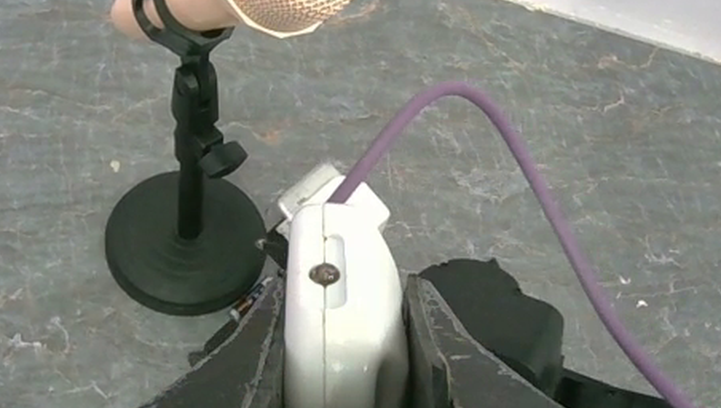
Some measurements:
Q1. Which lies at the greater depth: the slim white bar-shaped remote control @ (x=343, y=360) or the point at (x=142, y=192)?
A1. The point at (x=142, y=192).

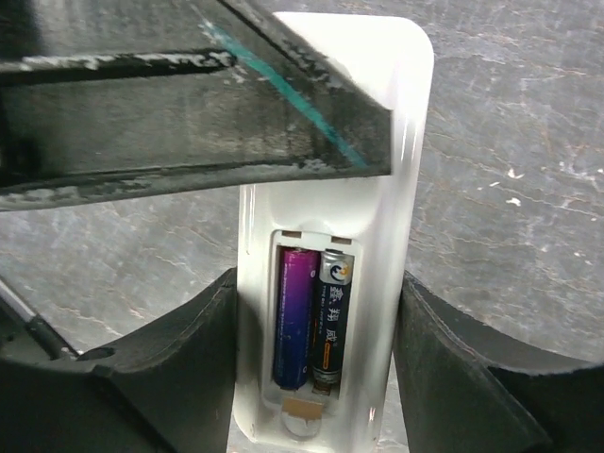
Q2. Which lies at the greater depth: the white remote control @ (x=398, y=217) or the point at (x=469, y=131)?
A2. The point at (x=469, y=131).

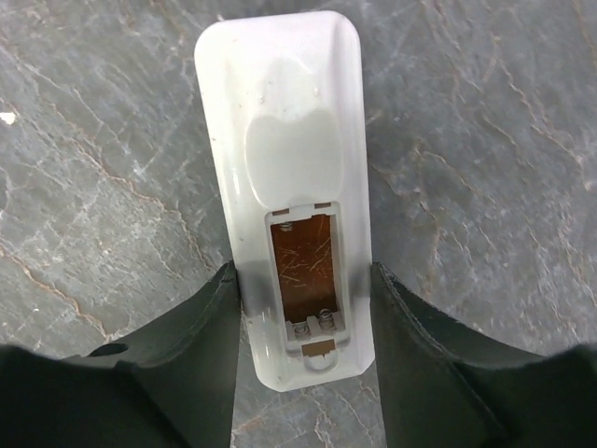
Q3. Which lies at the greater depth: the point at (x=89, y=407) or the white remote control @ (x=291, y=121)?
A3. The white remote control @ (x=291, y=121).

